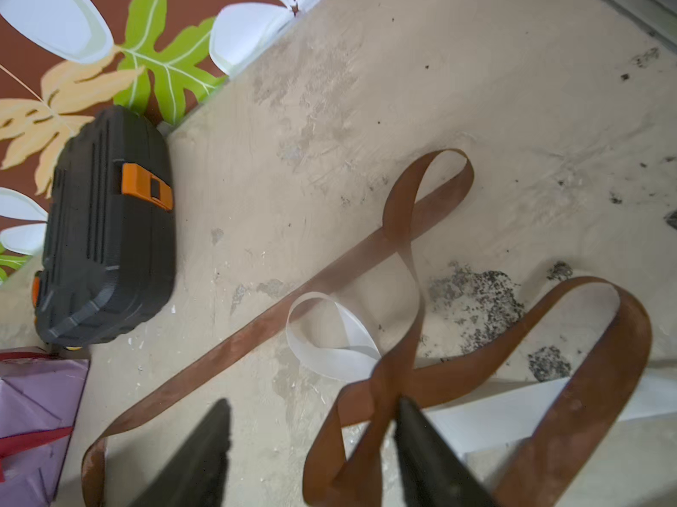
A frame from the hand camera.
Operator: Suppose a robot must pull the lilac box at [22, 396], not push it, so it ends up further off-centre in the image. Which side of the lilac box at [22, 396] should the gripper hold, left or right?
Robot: left
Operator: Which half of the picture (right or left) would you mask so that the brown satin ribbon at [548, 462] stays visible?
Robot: left
